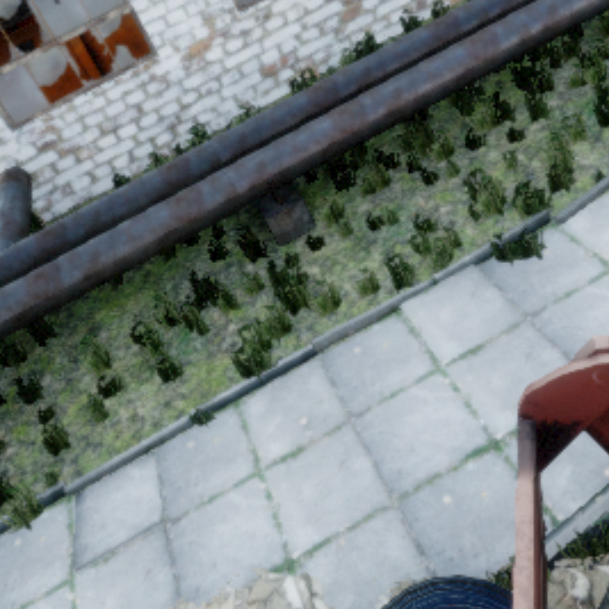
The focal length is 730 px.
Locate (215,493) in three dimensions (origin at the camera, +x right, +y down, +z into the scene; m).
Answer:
(-0.87, 1.73, 7.49)

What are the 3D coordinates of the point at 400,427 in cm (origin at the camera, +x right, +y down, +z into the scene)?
(87, 107, 718)

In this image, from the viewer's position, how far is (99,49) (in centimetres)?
1451

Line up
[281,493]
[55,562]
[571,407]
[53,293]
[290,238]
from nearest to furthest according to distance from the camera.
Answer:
[571,407] → [281,493] → [55,562] → [53,293] → [290,238]

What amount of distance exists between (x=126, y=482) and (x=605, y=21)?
8934mm

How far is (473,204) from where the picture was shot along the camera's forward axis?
337 inches

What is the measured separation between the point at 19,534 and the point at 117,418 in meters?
1.49

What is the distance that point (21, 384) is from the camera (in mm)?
9388

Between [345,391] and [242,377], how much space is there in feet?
3.77

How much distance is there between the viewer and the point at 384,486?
22.4ft

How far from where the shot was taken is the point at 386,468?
6943 mm

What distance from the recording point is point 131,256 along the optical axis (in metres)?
9.26

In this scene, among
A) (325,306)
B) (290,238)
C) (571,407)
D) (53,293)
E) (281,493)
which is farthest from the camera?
(290,238)

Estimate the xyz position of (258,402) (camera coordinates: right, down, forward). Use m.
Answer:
(-0.50, 0.96, 8.10)

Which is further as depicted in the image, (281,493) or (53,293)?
(53,293)

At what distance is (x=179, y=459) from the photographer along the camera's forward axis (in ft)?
26.2

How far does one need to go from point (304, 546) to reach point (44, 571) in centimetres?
273

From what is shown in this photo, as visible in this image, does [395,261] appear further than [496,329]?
Yes

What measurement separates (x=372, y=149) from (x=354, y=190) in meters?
0.98

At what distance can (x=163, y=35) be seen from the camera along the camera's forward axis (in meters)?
12.0

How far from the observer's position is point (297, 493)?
7128 millimetres

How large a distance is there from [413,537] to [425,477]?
1.70 ft

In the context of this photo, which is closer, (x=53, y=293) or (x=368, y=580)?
(x=368, y=580)
